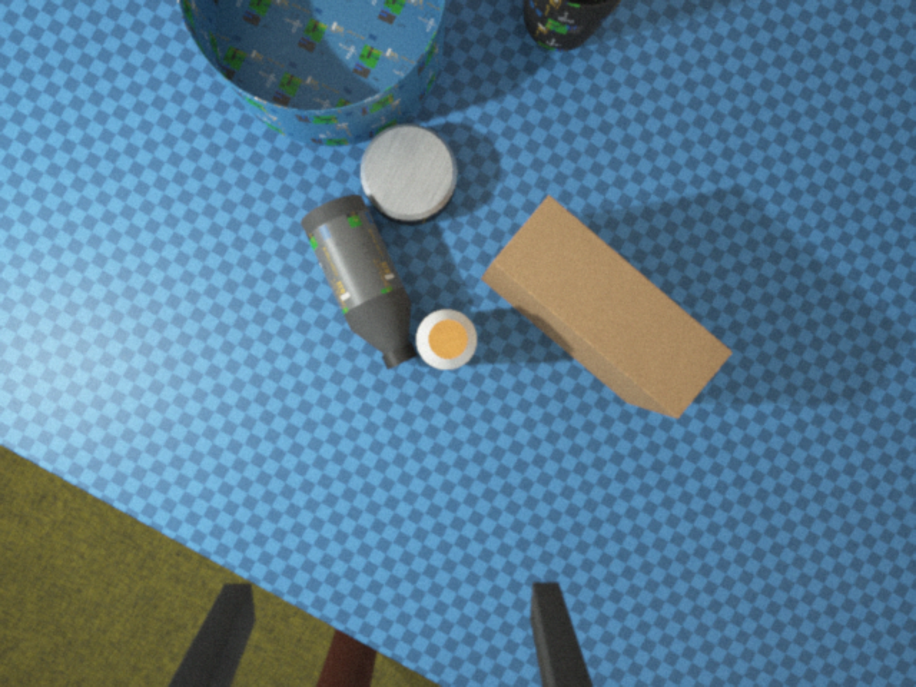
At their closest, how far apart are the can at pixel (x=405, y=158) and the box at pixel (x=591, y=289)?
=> 7 centimetres
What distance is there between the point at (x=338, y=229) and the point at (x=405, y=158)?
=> 9 centimetres
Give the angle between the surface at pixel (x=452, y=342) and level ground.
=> 0°
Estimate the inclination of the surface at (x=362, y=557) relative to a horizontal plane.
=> 0°
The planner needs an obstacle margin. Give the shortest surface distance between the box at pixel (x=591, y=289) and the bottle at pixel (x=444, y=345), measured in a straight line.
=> 4 centimetres
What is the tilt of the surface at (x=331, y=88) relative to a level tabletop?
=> 0°
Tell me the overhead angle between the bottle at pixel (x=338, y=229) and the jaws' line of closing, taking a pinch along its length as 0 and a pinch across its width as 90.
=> 65°
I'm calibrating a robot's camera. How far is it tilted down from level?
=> 88°
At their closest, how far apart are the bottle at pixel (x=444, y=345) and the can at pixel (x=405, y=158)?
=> 8 centimetres
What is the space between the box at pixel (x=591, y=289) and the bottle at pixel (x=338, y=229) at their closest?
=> 7 centimetres
